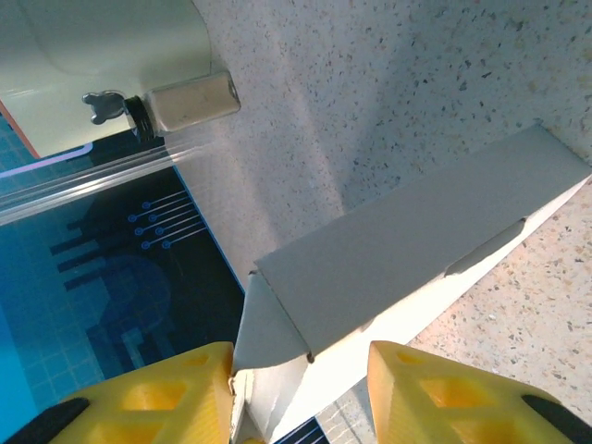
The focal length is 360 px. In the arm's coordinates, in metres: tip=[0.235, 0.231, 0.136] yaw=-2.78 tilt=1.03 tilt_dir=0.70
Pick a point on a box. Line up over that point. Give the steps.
Box: at (375, 275)
Where the gripper would land: (302, 360)
Gap right in the picture: about -0.004 m
Gap up in the picture: about 0.013 m
Picture right, in the arm's axes = (cos(yaw), sin(yaw)) = (cos(-2.78), sin(-2.78)) = (-0.935, -0.354)
Picture up, in the arm's axes = (-sin(yaw), cos(yaw)) = (0.354, -0.935)
Move = gap right * picture right + gap up * picture up = -0.004 * (-0.935, -0.354) + 0.013 * (0.354, -0.935) = (0.008, -0.011) m
New position = tip + move = (0.235, 0.231) + (0.008, -0.011) = (0.243, 0.220) m
Distance to move = sqrt(0.008^2 + (-0.011)^2) = 0.014 m
Lined up already (within 0.02 m)? 0.014 < 0.02, so yes
